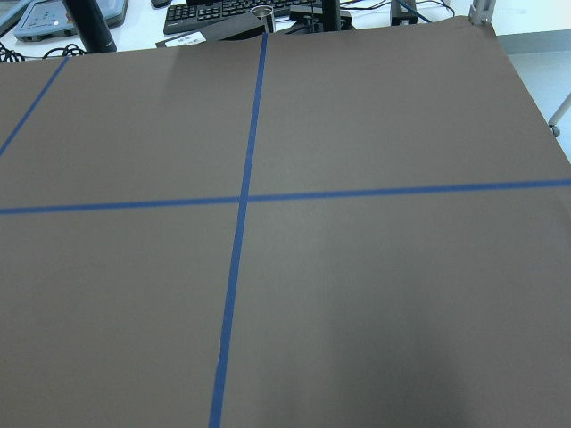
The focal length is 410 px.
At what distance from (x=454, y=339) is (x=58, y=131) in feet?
2.12

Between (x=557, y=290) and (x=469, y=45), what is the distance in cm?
46.5

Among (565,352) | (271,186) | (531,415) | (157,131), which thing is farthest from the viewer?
(157,131)

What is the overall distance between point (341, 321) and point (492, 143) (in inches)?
12.84

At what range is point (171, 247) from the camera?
488mm

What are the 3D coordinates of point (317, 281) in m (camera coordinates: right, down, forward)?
(0.034, 0.073, 0.438)

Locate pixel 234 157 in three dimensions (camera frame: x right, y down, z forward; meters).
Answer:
(-0.072, -0.078, 0.579)

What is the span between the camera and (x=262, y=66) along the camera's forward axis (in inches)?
28.53

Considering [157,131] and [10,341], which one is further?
[157,131]

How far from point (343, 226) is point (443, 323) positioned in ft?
0.50

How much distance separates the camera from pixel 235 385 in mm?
378

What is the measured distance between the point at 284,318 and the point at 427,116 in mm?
366

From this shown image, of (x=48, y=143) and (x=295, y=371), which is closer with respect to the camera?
(x=295, y=371)

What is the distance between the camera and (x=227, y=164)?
571mm

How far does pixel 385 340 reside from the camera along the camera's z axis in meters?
0.39

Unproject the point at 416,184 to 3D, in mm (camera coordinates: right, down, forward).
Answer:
(162, -35, 511)

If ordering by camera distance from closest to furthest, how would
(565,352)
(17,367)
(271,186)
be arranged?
(565,352) < (17,367) < (271,186)

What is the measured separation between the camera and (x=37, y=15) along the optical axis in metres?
1.08

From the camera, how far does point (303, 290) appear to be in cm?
43.3

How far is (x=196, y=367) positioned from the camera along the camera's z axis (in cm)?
39.2

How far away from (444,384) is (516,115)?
40.1 cm

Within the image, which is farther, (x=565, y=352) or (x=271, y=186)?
(x=271, y=186)

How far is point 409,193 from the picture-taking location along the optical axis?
503 millimetres
